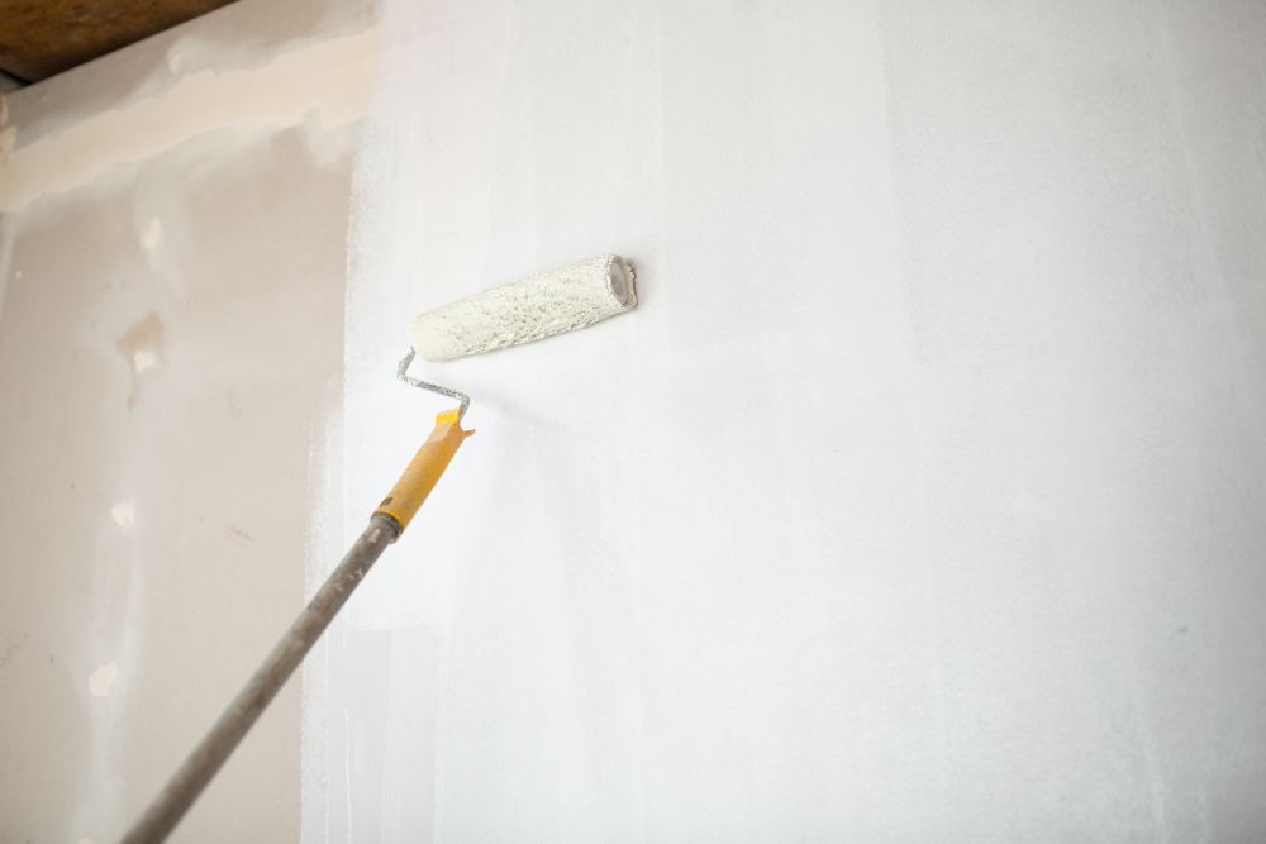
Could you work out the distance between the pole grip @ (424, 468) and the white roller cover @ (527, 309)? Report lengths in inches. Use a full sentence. The estimated distance from the white roller cover @ (527, 309) to the pole grip @ (424, 468) is 7.7 inches.
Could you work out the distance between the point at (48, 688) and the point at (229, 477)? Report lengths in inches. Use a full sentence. The estimated distance from the point at (229, 477) to the point at (48, 688) is 13.7 inches.
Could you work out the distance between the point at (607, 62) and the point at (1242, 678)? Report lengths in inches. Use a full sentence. The estimated distance from the point at (1242, 678) to the point at (607, 62) is 34.7 inches.
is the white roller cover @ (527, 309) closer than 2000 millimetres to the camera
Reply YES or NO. YES
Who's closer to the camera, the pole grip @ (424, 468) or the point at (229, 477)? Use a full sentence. The pole grip @ (424, 468) and the point at (229, 477) differ in depth, and the closer of them is the pole grip @ (424, 468).
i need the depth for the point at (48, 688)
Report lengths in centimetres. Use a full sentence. Looking through the camera, the point at (48, 688) is about 154.2 centimetres away.
